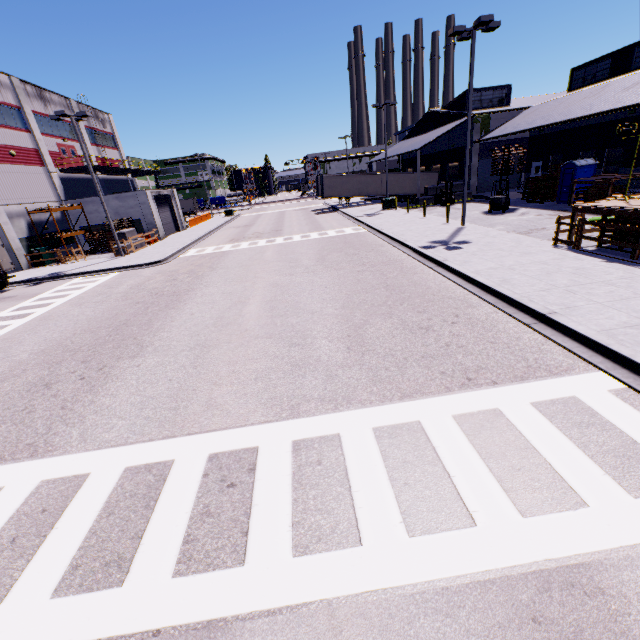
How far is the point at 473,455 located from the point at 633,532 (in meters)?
1.73

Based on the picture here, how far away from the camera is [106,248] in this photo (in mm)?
31906

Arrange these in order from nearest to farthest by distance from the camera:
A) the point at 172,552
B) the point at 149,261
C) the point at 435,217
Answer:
the point at 172,552, the point at 149,261, the point at 435,217

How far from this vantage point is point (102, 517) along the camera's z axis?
455 cm

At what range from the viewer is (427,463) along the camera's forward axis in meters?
4.72

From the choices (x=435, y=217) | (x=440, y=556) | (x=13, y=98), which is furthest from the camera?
(x=13, y=98)

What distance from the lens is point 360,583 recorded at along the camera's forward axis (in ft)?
11.3

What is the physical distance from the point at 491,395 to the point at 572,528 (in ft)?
8.04

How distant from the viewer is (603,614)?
298 cm

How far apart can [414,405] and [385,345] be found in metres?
2.36

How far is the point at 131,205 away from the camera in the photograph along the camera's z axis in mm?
31781

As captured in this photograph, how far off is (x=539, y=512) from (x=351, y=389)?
3.48m

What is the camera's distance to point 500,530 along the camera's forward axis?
376 centimetres

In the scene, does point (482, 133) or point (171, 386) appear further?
point (482, 133)

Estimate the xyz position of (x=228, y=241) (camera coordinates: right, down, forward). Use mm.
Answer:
(-8145, -6988, 28484)

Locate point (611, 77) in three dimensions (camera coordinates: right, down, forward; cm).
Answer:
(2505, -2084, 2750)

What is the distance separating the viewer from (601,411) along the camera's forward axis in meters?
5.23

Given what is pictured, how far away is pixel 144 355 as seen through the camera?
9.23m

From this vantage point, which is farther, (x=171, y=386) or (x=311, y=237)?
(x=311, y=237)

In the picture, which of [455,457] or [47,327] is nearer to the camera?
[455,457]

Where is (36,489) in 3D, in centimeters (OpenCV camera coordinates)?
(-458, 274, 517)

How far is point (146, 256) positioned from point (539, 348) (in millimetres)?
25771

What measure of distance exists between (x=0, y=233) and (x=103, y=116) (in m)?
25.6
